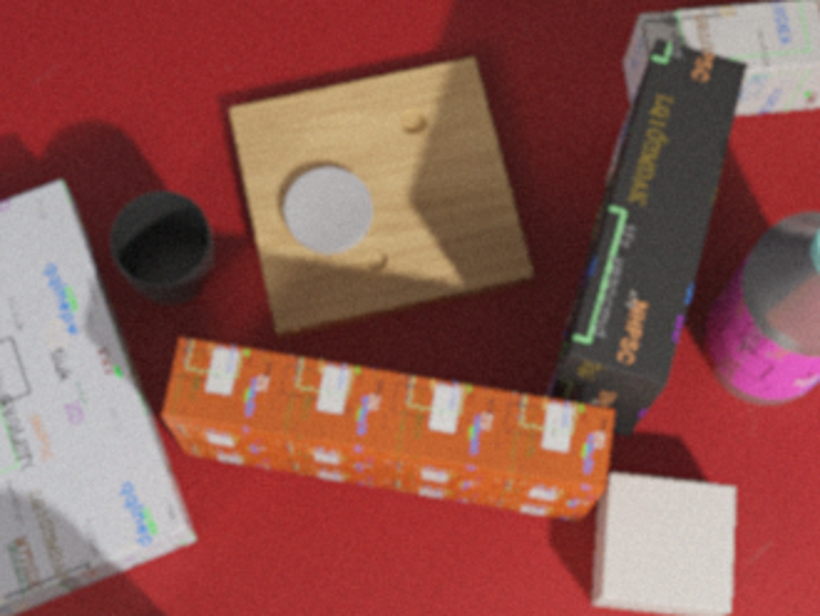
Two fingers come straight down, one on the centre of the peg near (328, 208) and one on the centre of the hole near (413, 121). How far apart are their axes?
About 7 centimeters

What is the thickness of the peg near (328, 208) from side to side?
About 5 centimeters

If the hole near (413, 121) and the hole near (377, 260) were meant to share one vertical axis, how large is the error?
About 8 centimeters

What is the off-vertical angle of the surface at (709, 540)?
About 90 degrees

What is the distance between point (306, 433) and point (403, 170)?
About 19 centimeters

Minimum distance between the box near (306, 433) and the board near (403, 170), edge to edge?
About 3 centimeters

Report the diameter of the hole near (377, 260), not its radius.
About 1 centimeter

